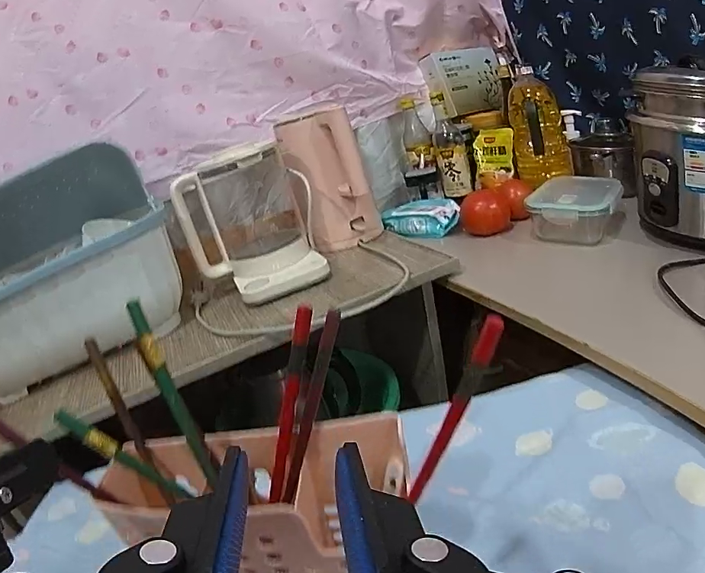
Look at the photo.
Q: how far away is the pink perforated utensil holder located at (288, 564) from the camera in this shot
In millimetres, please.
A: around 223 millimetres
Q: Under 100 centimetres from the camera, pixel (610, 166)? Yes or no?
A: yes
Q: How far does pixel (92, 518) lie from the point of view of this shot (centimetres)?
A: around 40 centimetres
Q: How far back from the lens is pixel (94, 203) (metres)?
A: around 0.73 metres
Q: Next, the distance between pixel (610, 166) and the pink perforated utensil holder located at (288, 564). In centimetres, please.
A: around 90 centimetres
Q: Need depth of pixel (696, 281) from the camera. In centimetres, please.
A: around 51 centimetres
